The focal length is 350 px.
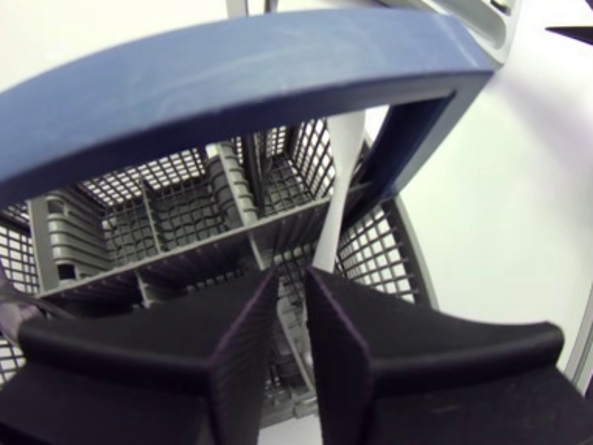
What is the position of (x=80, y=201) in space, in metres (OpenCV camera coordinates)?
(-0.132, -0.010, 0.186)

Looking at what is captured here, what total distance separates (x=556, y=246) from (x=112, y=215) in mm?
387

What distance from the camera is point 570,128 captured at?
319 millimetres

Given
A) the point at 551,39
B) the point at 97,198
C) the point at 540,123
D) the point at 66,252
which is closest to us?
the point at 66,252

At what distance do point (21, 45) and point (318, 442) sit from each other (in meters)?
0.495

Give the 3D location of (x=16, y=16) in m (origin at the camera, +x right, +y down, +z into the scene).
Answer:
(-0.365, -0.253, 0.287)

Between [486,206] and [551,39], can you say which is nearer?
[486,206]

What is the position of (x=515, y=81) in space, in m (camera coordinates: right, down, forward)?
(0.254, -0.153, 0.324)

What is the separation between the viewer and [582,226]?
11.35 inches

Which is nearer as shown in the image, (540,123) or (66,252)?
(66,252)

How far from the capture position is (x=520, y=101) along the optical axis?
0.316 metres

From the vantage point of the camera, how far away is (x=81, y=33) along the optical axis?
11.28 inches

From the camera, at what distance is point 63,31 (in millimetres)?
285

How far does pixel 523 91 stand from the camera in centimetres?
32.2

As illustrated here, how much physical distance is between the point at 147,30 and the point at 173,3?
0.045m

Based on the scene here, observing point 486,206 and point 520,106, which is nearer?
point 486,206

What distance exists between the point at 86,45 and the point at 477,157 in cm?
40.4

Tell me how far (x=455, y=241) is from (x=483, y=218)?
38 millimetres

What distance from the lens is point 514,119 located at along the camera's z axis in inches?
12.16

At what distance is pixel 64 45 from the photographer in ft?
0.922

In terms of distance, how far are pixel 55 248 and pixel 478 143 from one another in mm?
340

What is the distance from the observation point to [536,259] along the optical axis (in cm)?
27.3

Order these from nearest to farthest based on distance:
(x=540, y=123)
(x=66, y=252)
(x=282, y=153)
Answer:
(x=66, y=252)
(x=282, y=153)
(x=540, y=123)
